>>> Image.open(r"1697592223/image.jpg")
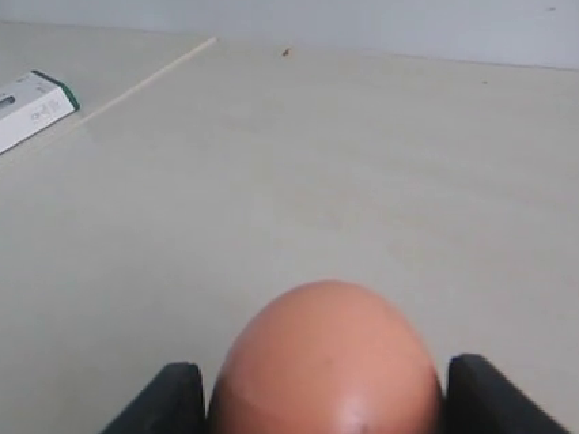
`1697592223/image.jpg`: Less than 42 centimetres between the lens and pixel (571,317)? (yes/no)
Yes.
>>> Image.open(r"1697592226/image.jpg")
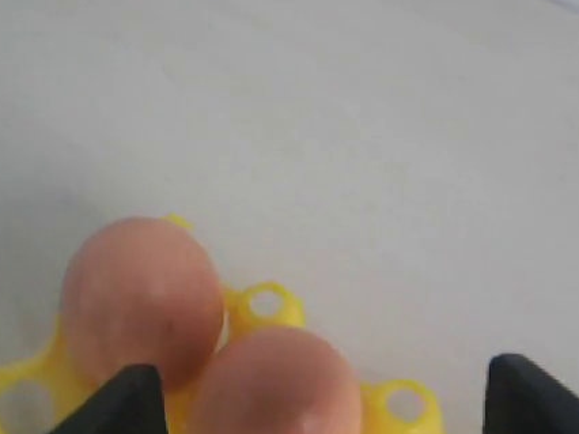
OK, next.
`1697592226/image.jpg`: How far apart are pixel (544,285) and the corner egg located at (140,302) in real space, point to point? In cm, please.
14.9 centimetres.
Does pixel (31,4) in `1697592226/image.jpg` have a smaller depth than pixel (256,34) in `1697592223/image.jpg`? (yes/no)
Yes.
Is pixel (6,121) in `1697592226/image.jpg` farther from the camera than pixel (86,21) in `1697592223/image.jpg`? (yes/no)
No.
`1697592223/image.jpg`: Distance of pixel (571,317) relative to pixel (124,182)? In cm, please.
30.0 centimetres.
